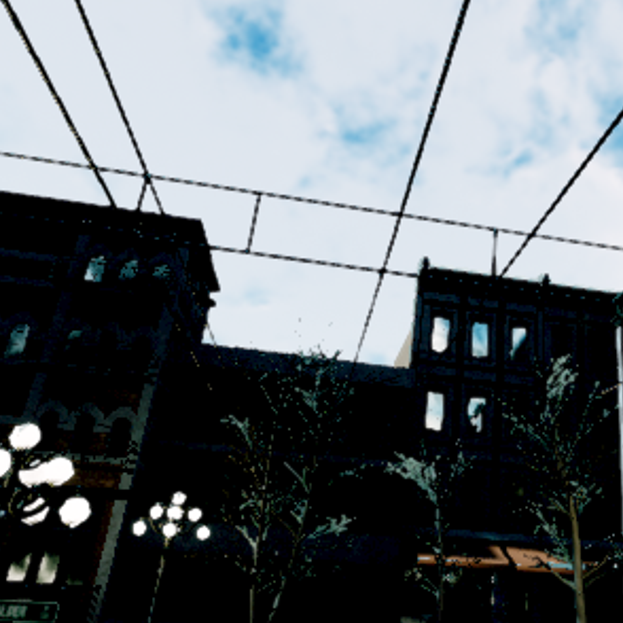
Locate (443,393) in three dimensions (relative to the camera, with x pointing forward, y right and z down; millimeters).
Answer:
(25587, 5250, 3099)

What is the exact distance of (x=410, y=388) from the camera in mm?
24571

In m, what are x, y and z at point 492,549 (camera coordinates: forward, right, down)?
(23.04, 6.40, 8.16)

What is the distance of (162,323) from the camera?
2261cm

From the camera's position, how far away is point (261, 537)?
637 inches

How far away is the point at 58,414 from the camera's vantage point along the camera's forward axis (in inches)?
869

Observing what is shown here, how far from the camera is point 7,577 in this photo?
20859mm

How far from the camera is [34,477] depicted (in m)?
7.44

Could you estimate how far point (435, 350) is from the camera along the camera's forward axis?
85.7ft

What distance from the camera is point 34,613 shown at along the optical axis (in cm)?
680

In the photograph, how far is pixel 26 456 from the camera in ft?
23.6
